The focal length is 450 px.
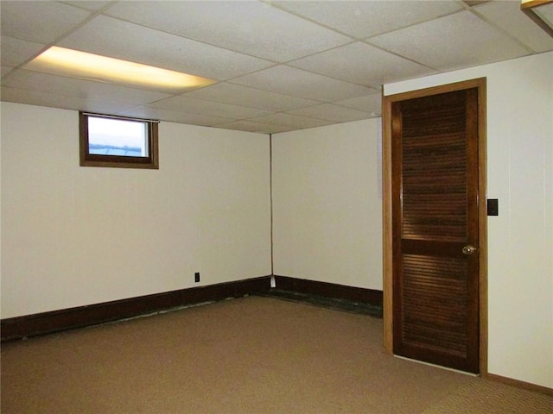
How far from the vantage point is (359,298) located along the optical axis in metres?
5.55

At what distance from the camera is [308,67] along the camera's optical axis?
10.4 feet

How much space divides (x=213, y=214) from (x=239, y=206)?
0.46 meters

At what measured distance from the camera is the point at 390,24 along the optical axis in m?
2.42

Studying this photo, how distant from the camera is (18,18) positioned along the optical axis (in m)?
2.28

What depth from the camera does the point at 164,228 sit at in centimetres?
536

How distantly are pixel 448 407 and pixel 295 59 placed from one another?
2472 mm

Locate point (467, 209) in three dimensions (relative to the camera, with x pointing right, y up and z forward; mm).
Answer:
(1417, -16, 3312)

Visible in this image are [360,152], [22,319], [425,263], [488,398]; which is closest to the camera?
[488,398]

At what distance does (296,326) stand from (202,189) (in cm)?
218

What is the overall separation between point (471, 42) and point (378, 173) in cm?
264

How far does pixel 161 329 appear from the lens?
456 cm

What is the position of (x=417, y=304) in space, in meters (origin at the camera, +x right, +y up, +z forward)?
(1.14, -0.79, 3.60)

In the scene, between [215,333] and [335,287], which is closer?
[215,333]

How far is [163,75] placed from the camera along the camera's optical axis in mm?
3545

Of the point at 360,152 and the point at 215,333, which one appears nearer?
the point at 215,333

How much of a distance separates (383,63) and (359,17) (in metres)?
0.88

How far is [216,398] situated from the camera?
3.00 meters

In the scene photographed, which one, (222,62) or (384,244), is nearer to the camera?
(222,62)

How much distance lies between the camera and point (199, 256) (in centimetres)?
570

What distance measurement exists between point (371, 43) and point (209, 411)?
2504 millimetres

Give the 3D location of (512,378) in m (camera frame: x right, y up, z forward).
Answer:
(1.67, -1.21, 3.14)

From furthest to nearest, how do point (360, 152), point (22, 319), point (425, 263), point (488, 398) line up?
point (360, 152) > point (22, 319) > point (425, 263) > point (488, 398)
